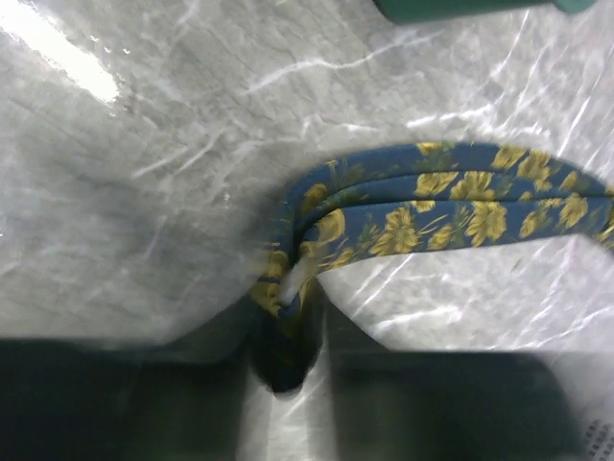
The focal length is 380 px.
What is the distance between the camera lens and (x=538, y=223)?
30.5cm

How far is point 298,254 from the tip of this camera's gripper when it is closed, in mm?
19

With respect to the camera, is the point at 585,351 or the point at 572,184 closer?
the point at 572,184

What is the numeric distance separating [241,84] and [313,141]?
4.5 cm

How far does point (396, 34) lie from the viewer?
0.645ft

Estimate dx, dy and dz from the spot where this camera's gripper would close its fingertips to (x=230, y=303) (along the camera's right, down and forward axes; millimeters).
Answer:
(-31, 16, 33)

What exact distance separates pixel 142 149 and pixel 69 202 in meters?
0.03

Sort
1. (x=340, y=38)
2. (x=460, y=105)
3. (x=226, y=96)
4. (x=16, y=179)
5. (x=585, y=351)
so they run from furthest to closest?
(x=585, y=351) → (x=460, y=105) → (x=340, y=38) → (x=226, y=96) → (x=16, y=179)

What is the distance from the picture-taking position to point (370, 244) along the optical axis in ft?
0.69

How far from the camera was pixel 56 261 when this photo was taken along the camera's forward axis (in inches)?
5.43

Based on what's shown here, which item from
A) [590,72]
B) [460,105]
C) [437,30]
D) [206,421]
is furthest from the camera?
[590,72]

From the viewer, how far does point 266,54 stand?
161 mm

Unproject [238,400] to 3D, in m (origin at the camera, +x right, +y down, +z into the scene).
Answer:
(-0.012, 0.031, 0.069)

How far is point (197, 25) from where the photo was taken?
14.4 centimetres

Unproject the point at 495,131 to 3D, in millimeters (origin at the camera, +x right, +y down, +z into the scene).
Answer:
(135, -72, 265)

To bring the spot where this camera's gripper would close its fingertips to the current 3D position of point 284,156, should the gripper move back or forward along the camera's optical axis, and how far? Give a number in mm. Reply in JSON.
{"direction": "forward", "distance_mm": 29}

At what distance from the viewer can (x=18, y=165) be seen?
0.12 metres

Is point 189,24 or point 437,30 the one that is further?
point 437,30

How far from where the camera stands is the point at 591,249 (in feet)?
1.37

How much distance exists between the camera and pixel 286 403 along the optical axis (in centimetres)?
22.0

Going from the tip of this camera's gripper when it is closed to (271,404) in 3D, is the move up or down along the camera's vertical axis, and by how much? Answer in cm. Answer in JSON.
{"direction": "down", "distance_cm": 8.0}

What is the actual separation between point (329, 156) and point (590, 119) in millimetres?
296

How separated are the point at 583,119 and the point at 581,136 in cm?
1.6

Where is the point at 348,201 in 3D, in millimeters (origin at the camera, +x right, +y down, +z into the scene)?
(23, -17, 200)

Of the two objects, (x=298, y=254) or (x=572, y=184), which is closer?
(x=298, y=254)

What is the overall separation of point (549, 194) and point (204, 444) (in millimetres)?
334

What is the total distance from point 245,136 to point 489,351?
0.30 meters
